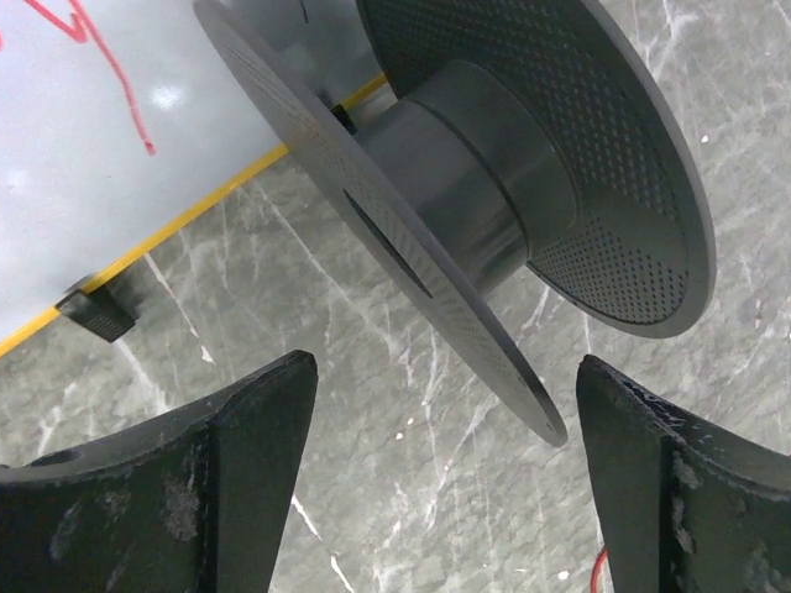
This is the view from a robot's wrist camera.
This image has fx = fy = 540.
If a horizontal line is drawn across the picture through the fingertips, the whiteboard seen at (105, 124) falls above it.
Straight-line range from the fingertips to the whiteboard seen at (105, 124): 16.3 centimeters.
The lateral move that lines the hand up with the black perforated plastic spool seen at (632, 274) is 6.6 centimeters to the right.
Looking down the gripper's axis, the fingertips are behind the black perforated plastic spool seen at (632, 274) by 4.9 centimeters.
